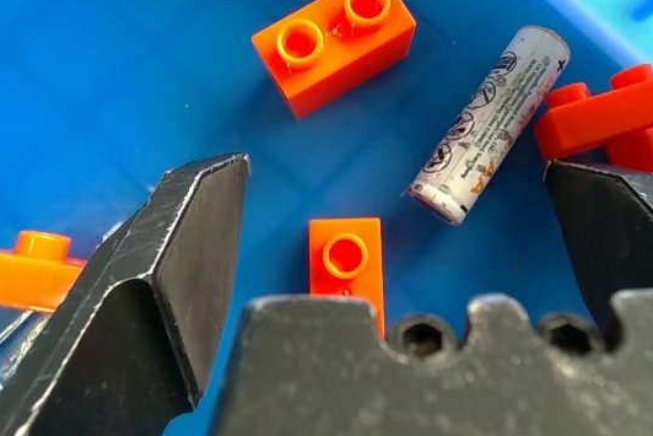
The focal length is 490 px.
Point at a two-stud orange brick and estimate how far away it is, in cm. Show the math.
Location: (335, 38)
Opposite edges: (274, 78), (404, 3)
Size in the image = sqrt((404 - 274)^2 + (78 - 3)^2) = 150 px
Real size: about 3.1 cm
Depth = focal length * real size / size in the image = 490 * 3.1 / 150 = 10.1 cm
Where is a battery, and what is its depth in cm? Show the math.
Location: (491, 124)
Opposite edges: (468, 104), (517, 137)
Size in the image = sqrt((517 - 468)^2 + (137 - 104)^2) = 59 px
Real size: about 1.3 cm
Depth = focal length * real size / size in the image = 490 * 1.3 / 59 = 10.8 cm
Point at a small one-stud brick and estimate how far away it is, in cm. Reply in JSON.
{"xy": [345, 257], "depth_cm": 9.9}
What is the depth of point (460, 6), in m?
0.12
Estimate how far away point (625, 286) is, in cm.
7.5
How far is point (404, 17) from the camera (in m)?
0.10
